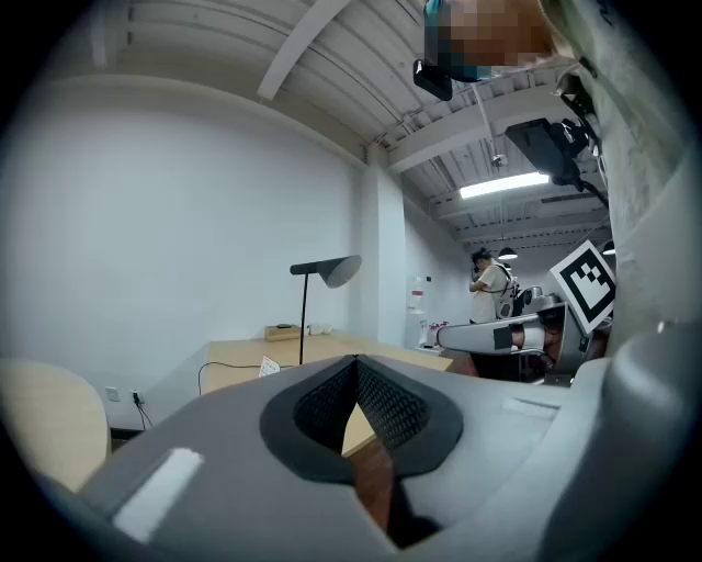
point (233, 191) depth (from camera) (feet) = 3.1
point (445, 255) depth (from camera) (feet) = 13.9
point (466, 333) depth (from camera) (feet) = 0.5
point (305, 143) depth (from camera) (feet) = 4.5
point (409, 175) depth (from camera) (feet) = 9.0
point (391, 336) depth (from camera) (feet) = 5.7
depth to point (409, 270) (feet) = 9.0
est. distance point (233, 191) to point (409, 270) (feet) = 8.5
